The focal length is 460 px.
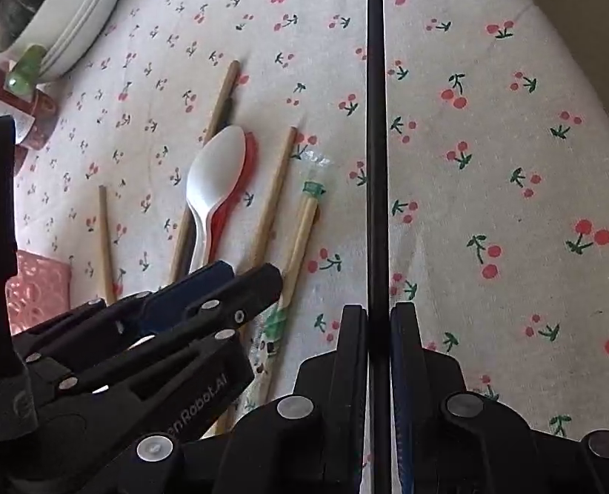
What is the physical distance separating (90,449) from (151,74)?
29.3 centimetres

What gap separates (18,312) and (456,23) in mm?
324

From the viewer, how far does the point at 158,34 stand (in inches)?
12.89

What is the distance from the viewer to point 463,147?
0.596ft

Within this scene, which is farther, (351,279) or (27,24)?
(27,24)

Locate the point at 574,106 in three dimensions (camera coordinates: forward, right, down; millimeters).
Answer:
(157, 109, -57)

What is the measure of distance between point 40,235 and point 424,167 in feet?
1.100

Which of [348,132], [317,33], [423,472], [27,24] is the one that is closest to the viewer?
[423,472]

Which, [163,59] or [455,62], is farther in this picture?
[163,59]

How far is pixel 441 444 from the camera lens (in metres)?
0.072

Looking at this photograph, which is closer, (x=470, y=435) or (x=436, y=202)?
(x=470, y=435)

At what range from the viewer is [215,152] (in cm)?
24.0

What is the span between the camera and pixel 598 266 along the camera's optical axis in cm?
14.1

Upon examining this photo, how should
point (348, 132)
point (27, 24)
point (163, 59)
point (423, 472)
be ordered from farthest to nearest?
point (27, 24) → point (163, 59) → point (348, 132) → point (423, 472)

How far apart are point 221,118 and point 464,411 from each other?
22.7cm

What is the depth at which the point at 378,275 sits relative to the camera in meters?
0.126

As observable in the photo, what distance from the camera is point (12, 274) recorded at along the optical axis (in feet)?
0.307

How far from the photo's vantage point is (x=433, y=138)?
19.0 centimetres

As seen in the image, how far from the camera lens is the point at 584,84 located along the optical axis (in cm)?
15.8

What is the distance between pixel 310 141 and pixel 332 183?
2.8 centimetres

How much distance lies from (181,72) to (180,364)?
0.771ft

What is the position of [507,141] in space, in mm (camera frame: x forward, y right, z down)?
(170, 83, -43)

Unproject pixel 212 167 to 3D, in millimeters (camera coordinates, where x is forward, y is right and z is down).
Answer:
(237, -50, -41)
